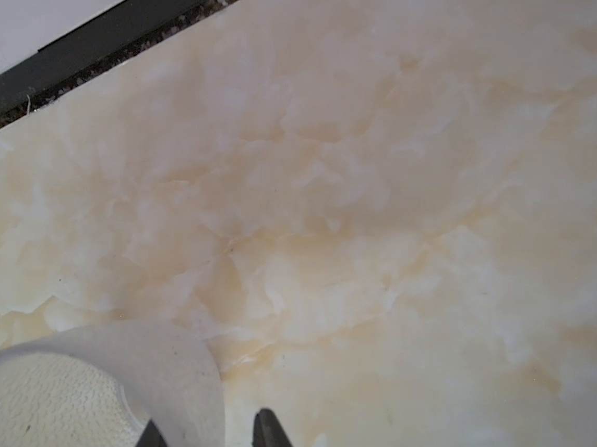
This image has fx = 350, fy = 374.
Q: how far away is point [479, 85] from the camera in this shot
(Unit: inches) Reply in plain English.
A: The camera sees point [479, 85] at a depth of 6.1 in.
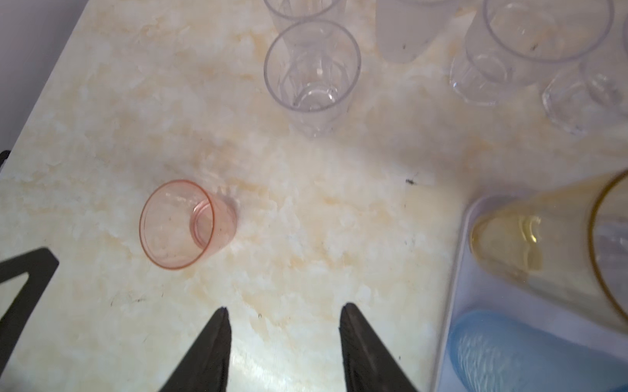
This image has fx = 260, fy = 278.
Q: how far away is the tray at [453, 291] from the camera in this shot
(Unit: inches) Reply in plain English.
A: The camera sees the tray at [453, 291] at a depth of 10.5 in.
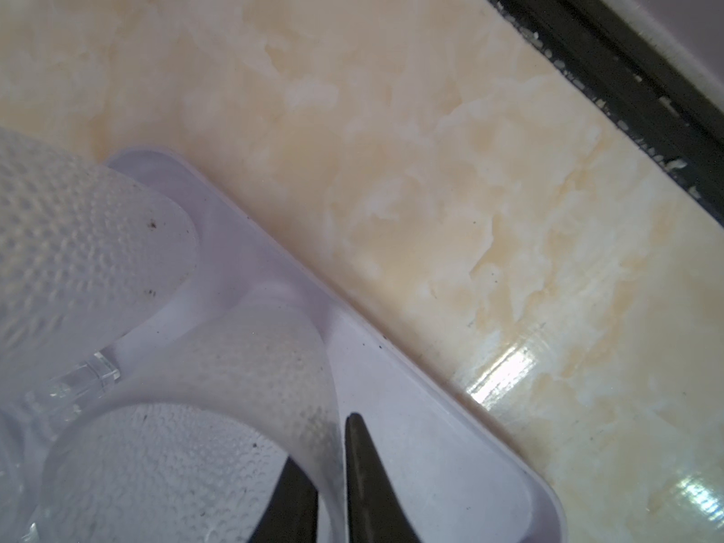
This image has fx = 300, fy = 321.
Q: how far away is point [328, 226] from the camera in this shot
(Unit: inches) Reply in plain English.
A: The camera sees point [328, 226] at a depth of 5.7 in.
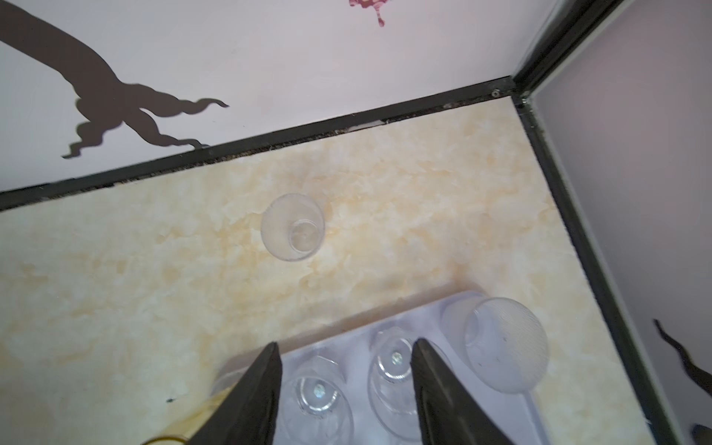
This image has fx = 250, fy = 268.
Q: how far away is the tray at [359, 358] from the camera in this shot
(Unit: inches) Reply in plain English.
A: The camera sees the tray at [359, 358] at a depth of 12.5 in.
